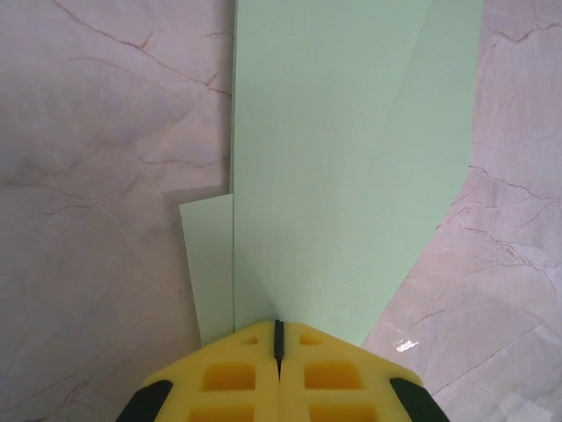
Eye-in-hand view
> What is the distance between the camera and the surface at (125, 195)?
2.7 inches.
> Distance of the surface at (540, 171) from the lens?
6.4 inches.
> Say which is more distant from the camera: the surface at (501, 240) or the surface at (321, 280).
The surface at (501, 240).
> Tell me if the surface at (365, 273) is nearer to the camera than 8 inches. (Y/N)
Y.
> Of the surface at (89, 302) and the surface at (445, 370), which lies nearer to the camera?
The surface at (89, 302).
> how far is it the surface at (540, 171) to the surface at (445, 370)
4.1 inches.
> Estimate the real-world distance between the surface at (321, 280) and the surface at (501, 240).
4.1 inches.
